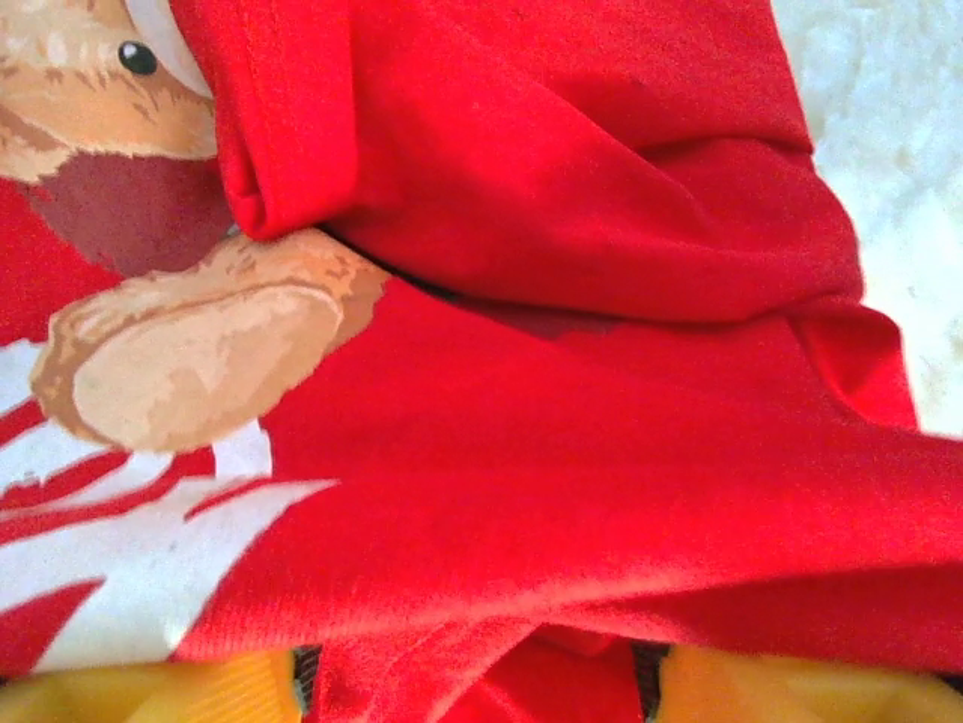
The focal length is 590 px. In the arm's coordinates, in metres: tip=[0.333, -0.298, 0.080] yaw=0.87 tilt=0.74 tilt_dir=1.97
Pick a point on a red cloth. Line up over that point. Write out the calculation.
Red cloth: pixel (536, 169)
Spot straight below the gripper: (476, 582)
Error right in the image ≈ 0.020 m
Error up in the image ≈ 0.083 m
Image right, in the arm's axes = (cos(yaw), sin(yaw)) = (cos(0.87), sin(0.87)) = (0.645, 0.764)
Image up, in the arm's axes = (-sin(yaw), cos(yaw)) = (-0.764, 0.645)
Move = error right × image right + error up × image up = 0.020 × (0.645, 0.764) + 0.083 × (-0.764, 0.645) = (-0.051, 0.069) m
Target = tip + move = (0.333, -0.298) + (-0.051, 0.069) = (0.282, -0.229) m
Length of the move = √((-0.051)² + 0.069²) = 0.086 m
Lined up before moving (within 0.02 m)? 0.086 ≥ 0.02, so no
